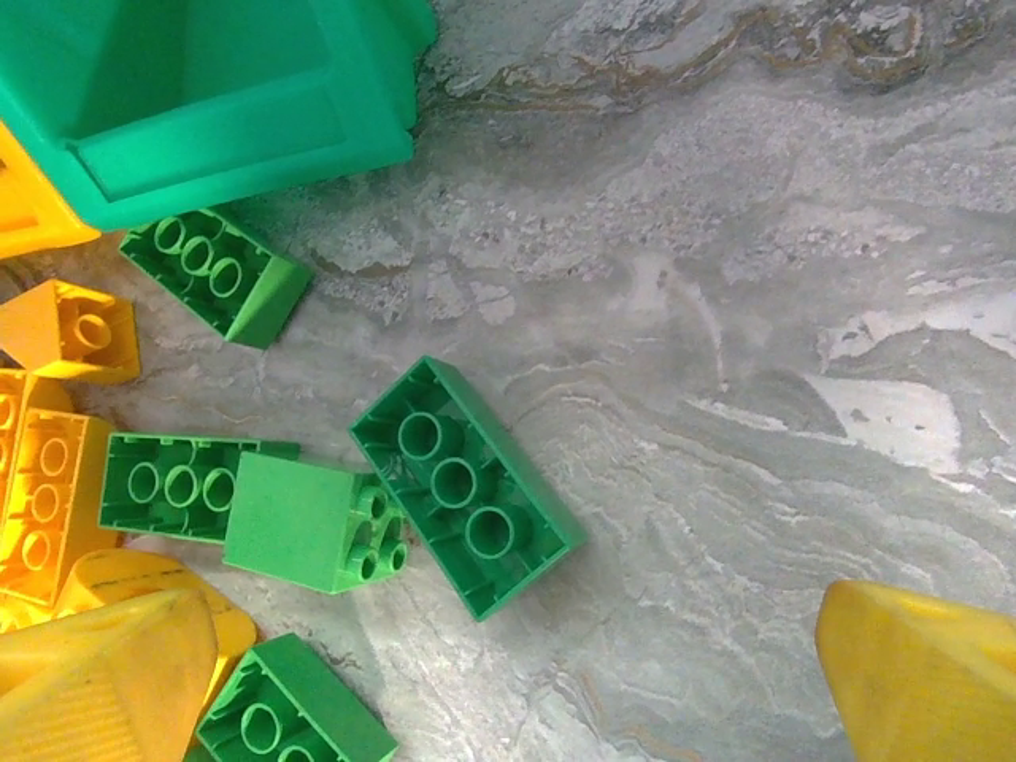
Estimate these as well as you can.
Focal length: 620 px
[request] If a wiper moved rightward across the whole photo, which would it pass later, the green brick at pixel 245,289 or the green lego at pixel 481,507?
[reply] the green lego
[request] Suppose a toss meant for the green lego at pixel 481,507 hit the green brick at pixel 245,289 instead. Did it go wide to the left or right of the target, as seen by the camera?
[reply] left
